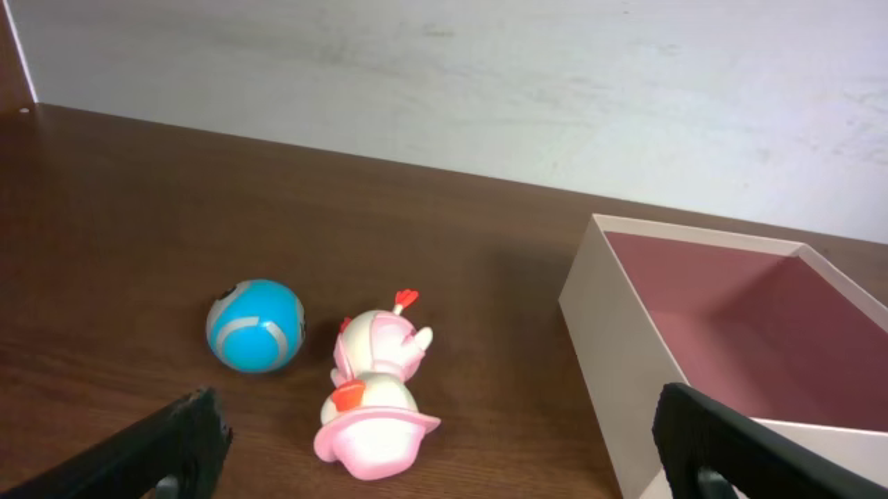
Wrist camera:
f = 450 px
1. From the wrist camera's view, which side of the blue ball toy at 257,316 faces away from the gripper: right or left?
Left.
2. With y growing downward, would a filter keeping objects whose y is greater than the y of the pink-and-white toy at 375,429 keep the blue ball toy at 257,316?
No.
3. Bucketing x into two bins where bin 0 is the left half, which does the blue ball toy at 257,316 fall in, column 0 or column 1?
Column 0.
